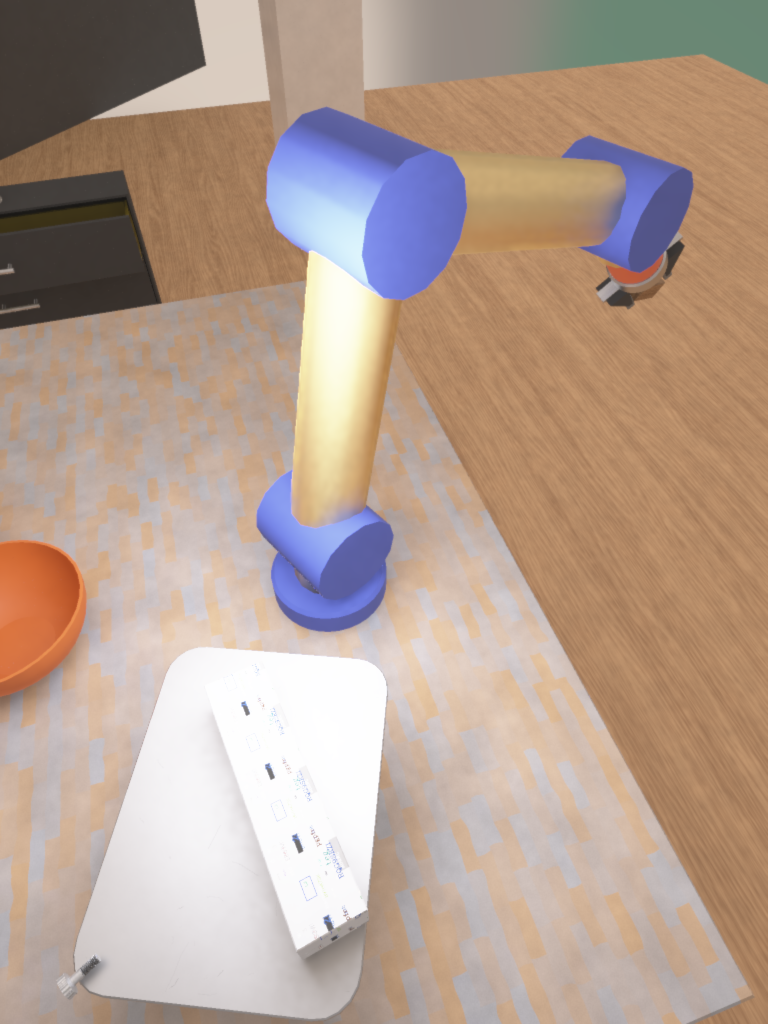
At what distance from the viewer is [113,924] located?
16.66 inches

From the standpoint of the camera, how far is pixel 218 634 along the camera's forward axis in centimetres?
69.9

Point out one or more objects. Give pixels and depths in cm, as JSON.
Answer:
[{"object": "bolt", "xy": [79, 975], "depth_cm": 39.7}]

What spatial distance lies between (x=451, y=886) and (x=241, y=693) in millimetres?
246

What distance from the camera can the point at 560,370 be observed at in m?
2.403

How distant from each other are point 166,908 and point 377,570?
35.1 centimetres

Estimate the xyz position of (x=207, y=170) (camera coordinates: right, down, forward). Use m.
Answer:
(-0.974, -1.885, 3.589)

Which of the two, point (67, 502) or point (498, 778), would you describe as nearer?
point (498, 778)

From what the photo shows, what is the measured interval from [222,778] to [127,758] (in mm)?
180

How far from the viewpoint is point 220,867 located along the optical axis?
445 mm

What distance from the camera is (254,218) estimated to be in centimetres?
321.0

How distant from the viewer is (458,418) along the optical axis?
223.0 centimetres

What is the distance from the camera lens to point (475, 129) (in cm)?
397.3

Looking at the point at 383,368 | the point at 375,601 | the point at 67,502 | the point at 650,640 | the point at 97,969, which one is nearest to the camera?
the point at 97,969

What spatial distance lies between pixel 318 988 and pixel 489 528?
50.8 centimetres

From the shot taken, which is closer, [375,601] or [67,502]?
[375,601]

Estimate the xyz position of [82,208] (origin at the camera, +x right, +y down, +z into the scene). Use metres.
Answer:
(-0.777, -0.782, 1.675)

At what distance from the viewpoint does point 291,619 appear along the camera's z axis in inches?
27.67
